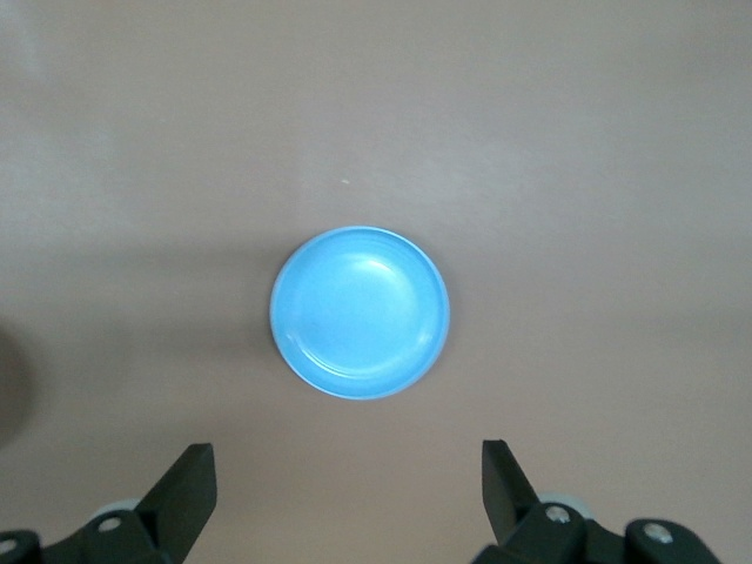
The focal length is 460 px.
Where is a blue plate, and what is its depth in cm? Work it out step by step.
Position in the image: (358, 311)
Edges: (270, 313), (449, 313)
Span in the image = 449 - 270 = 179 px
True span ~ 20.2 cm
Distance = focal length * true span / span in the image = 460 * 20.2 / 179 = 51.9 cm
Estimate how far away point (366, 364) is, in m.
0.531
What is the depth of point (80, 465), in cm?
54.8
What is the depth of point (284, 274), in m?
0.502
